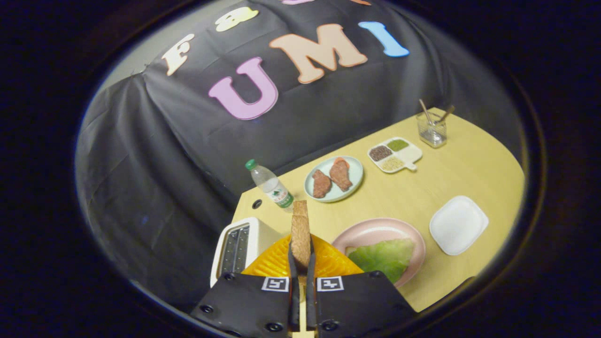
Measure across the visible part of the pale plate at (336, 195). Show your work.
True size ≈ 21.1 cm
Opposite edges: (306, 193), (362, 165)
Size in the image = √((362 - 306)² + (193 - 165)²) = 63 px
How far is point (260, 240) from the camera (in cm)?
23.9
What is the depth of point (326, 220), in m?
0.40
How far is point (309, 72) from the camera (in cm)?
53.9
